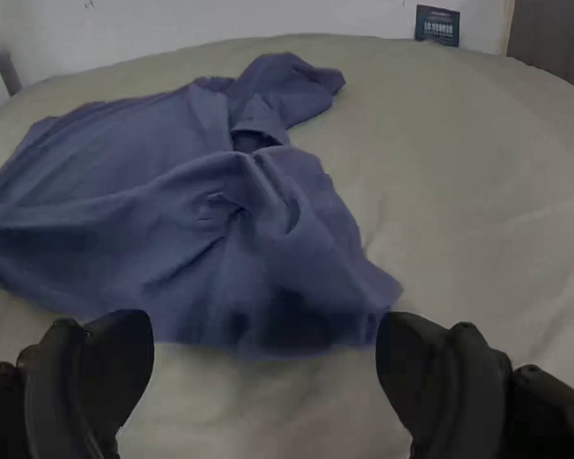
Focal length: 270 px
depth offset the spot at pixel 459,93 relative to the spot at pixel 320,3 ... -287 millimetres
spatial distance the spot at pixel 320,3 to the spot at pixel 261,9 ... 192 millimetres
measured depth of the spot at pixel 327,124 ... 307 millimetres
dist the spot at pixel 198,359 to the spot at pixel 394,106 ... 374 millimetres
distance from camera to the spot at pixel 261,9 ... 670 millimetres
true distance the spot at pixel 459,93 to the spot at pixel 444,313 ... 397 millimetres
